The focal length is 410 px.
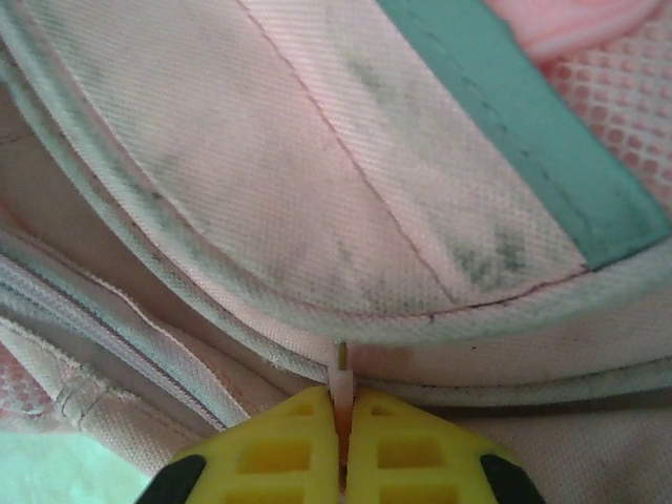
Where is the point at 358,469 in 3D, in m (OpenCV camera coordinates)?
(0.003, 0.031, 0.060)

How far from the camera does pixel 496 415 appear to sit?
0.09m

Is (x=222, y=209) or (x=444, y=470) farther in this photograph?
(x=222, y=209)

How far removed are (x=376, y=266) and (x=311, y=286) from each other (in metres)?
0.01

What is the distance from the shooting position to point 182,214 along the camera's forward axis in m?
0.09

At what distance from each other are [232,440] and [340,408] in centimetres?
2.2

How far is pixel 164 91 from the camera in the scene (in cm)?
8.6

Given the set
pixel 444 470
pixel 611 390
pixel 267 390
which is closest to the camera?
pixel 444 470

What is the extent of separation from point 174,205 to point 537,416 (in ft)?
0.29

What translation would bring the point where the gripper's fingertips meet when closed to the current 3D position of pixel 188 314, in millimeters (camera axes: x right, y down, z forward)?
(-40, -20, 16)

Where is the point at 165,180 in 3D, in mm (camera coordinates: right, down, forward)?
(-36, -16, 87)

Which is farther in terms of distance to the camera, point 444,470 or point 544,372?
point 544,372

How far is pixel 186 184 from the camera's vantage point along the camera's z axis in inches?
3.39

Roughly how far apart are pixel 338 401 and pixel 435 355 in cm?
2.3

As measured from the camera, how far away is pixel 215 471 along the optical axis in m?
0.06

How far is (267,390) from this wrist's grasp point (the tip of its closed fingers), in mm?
22

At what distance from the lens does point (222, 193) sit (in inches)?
3.37

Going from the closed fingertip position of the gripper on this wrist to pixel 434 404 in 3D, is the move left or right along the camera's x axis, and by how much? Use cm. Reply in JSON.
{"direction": "right", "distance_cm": 2.1}

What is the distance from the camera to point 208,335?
4.28 inches

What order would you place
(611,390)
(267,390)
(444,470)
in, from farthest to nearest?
(267,390)
(611,390)
(444,470)

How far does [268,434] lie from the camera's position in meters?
0.07

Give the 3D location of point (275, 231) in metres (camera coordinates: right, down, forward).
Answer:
(-0.012, -0.005, 0.085)

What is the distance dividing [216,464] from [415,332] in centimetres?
4.1

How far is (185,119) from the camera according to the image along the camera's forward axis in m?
0.09

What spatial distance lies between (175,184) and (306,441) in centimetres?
5.7
